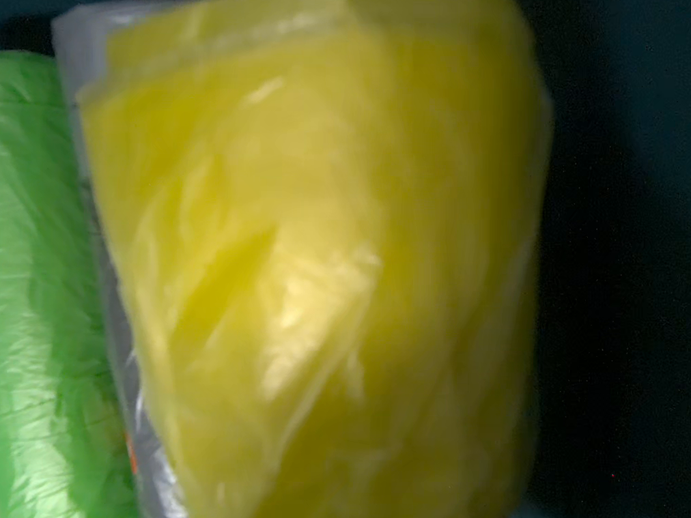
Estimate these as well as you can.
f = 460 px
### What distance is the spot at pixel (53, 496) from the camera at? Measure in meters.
Looks like 0.108 meters.

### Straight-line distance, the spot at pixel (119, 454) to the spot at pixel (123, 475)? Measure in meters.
About 0.005 meters.

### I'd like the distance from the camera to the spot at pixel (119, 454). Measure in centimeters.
Around 11.2 centimeters.

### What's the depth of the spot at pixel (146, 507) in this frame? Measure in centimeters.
Approximately 10.4 centimeters.

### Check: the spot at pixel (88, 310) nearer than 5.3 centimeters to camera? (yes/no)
no

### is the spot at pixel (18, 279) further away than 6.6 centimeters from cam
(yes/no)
yes

